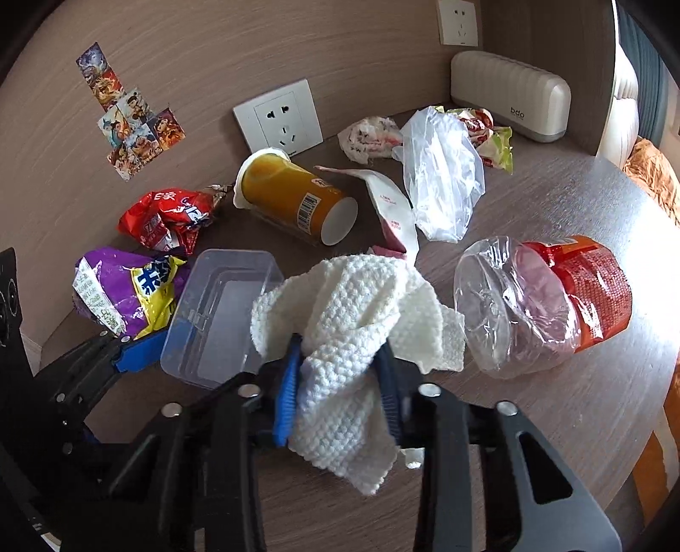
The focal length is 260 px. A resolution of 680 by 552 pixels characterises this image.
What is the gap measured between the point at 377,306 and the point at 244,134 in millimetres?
235

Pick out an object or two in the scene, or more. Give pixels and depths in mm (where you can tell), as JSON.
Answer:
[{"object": "clear plastic bag", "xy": [441, 173]}, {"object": "pink-white carton", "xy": [391, 208], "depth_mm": 140}, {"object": "white knitted cloth", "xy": [348, 305], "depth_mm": 106}, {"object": "cream ribbed case", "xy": [510, 93], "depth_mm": 207}]

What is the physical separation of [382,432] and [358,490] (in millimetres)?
41

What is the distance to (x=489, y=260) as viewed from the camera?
10.6 cm

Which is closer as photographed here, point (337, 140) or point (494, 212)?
point (494, 212)

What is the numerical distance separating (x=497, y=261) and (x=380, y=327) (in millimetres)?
64

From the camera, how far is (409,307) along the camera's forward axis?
0.367ft

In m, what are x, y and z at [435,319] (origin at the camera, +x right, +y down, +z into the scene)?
(0.043, 0.018, 0.111)

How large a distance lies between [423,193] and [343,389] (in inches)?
4.11

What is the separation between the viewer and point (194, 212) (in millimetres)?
194

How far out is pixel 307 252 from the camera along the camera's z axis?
0.187 meters

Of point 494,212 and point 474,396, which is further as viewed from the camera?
point 494,212

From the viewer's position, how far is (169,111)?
0.579ft

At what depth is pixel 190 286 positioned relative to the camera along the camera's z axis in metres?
0.152

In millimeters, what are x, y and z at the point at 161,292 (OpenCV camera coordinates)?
(-138, 11, 168)

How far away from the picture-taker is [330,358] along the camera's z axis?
94 mm

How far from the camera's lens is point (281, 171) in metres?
0.176

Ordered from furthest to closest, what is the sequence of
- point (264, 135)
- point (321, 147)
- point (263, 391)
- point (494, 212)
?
1. point (321, 147)
2. point (264, 135)
3. point (494, 212)
4. point (263, 391)
